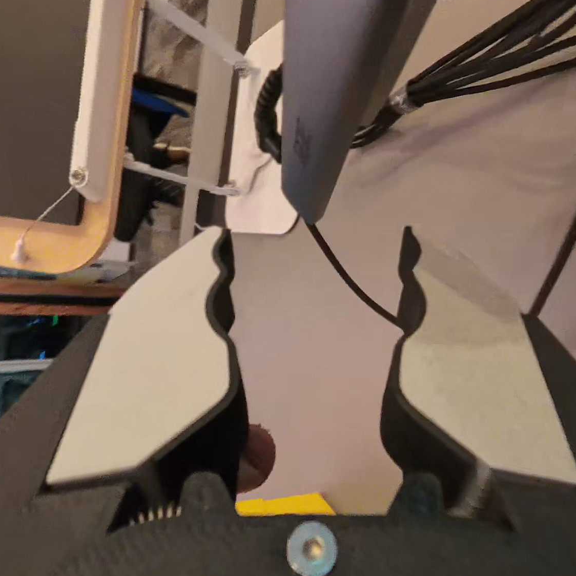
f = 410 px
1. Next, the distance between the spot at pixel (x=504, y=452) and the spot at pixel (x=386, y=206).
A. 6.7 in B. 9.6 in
B.
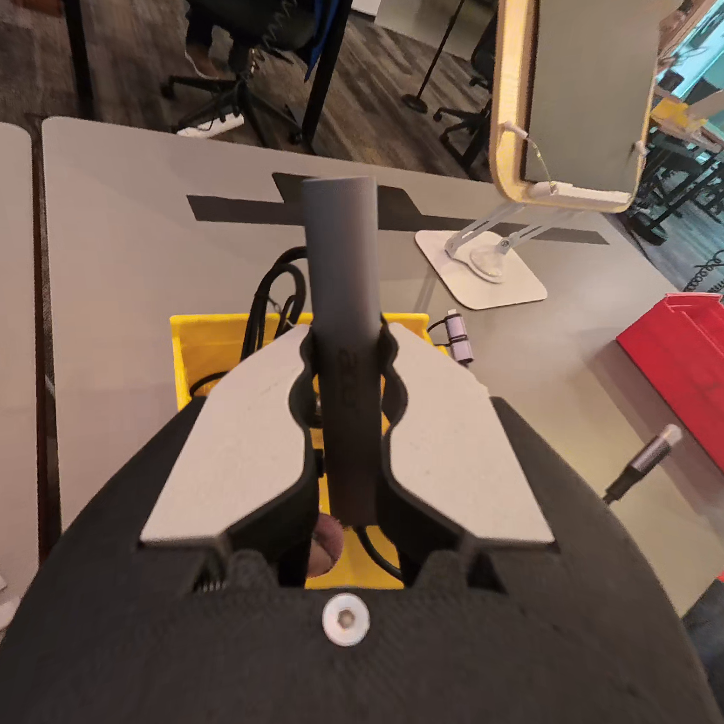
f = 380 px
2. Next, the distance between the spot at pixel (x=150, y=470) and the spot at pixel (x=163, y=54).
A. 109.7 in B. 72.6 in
A.
